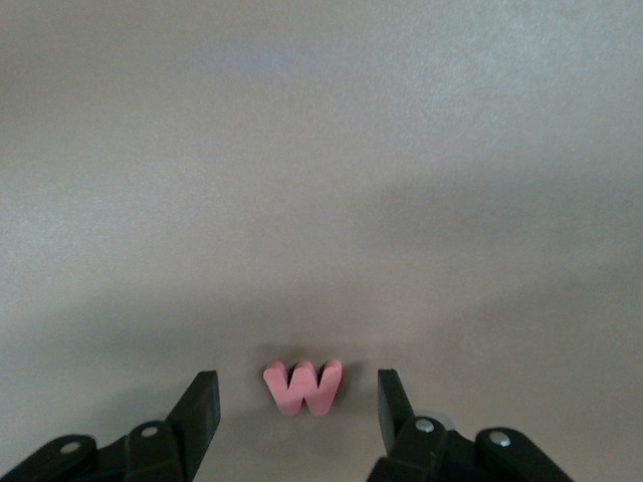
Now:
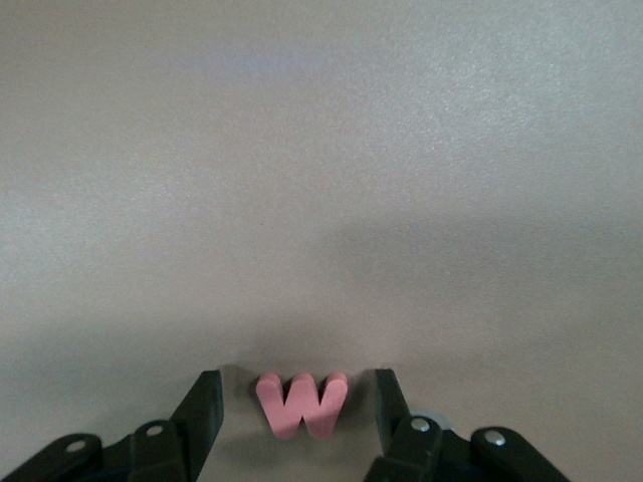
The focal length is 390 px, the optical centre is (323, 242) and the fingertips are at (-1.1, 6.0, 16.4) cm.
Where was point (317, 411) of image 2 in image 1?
[317, 393]
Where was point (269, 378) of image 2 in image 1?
[274, 364]
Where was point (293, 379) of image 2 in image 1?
[296, 366]
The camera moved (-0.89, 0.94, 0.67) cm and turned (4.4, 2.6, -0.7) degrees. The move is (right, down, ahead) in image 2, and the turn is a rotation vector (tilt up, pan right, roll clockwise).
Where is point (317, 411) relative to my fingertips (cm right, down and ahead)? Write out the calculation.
Same point in image 1: (317, 393)
Lens distortion: small
Without the rotation = (317, 393) rotated by (-4.4, -2.6, 0.7) degrees = (297, 429)
Shift in x = 297 - 317 = -20 px
Pixels from centre = 297 - 323 = -26 px
Depth = (focal length * move right - pixels from centre * move ahead) / shift = (390 * (-0.89) - (-26) * 0.67) / (-20) = (-347.1 - (-17.42)) / (-20) = -329.68 / (-20) = 16.5 cm
Right of the camera = (x - centre x) * depth / focal length = (317 - 323) * 16.5 / 390 = -0.3 cm
Down from the camera = (y - centre y) * depth / focal length = (411 - 242) * 16.5 / 390 = 7.2 cm
From the fingertips = (right, down, depth) - fingertips = (-0.3, 7.2, 16.5) - (-1.1, 6.0, 16.4) = (0.8, 1.2, 0.1) cm
Is that point where the fingertips would close? maybe
